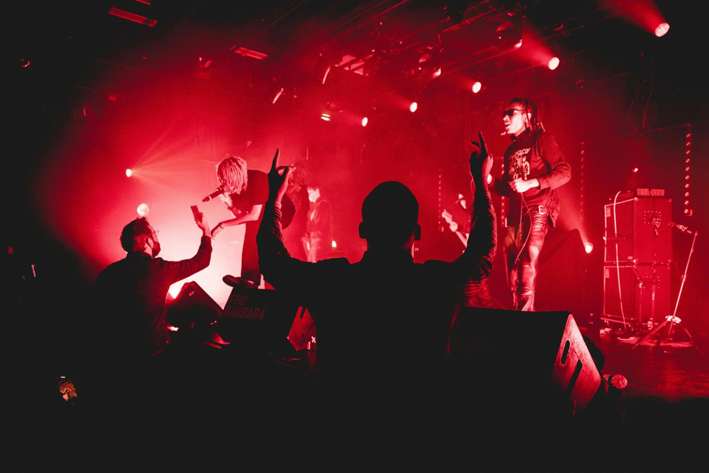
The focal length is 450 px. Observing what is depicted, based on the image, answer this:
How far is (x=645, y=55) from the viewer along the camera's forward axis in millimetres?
6363

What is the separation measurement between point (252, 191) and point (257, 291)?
4.73ft

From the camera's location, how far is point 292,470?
7.16 feet

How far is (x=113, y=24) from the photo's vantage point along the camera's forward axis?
7.54 meters

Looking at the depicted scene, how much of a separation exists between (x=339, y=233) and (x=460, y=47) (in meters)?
5.27

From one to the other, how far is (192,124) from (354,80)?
3.49m

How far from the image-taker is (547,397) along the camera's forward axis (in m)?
1.71

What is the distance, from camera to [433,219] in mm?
9312

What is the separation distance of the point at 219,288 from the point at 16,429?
6.27m

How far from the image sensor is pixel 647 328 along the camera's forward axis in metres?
5.93

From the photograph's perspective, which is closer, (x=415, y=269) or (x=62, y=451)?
(x=415, y=269)

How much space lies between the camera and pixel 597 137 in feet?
23.4

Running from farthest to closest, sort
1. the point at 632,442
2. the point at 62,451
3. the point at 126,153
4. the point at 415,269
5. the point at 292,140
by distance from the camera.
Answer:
1. the point at 292,140
2. the point at 126,153
3. the point at 62,451
4. the point at 632,442
5. the point at 415,269

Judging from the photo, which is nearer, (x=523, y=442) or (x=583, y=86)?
(x=523, y=442)

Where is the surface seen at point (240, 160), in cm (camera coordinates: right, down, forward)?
(-113, -75, 441)

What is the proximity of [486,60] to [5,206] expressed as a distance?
26.3 feet

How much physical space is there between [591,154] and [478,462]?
6859 mm

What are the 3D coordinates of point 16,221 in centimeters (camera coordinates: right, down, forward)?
(-536, -23, 708)

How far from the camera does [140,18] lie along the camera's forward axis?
24.5ft

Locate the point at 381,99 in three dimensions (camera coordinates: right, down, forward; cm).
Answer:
(56, -289, 941)

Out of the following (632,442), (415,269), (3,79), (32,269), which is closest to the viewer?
(415,269)

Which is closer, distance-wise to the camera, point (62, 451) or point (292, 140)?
point (62, 451)

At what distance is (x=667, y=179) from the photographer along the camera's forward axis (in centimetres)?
679
